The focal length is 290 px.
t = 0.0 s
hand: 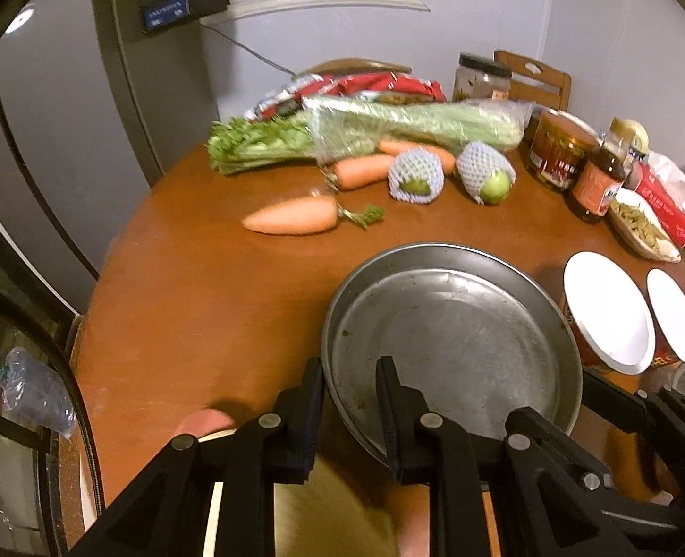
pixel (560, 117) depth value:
28.9 centimetres
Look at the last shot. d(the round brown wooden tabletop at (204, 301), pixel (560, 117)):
51.1 centimetres
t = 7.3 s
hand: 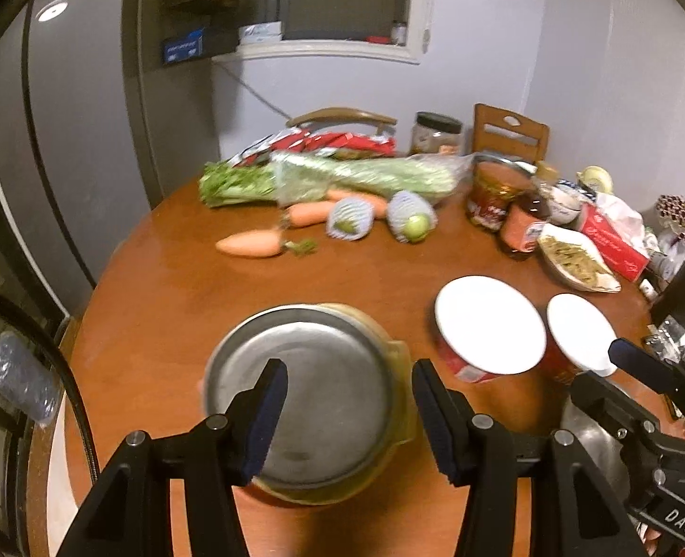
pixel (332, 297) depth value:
30.9 centimetres
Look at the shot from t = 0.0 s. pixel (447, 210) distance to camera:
28.1 centimetres
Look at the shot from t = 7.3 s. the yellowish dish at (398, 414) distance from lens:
17.3 centimetres
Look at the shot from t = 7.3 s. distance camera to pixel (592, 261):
37.3 centimetres
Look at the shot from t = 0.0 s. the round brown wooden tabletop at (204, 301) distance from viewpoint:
22.1 centimetres
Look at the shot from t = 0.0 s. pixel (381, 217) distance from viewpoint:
27.4 centimetres
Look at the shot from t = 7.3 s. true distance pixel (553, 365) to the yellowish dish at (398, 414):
18.8 centimetres
